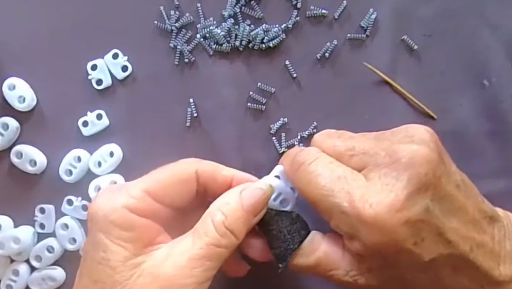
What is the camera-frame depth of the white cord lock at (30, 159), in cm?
20.6
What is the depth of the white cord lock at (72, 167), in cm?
20.6
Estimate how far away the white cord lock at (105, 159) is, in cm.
20.6
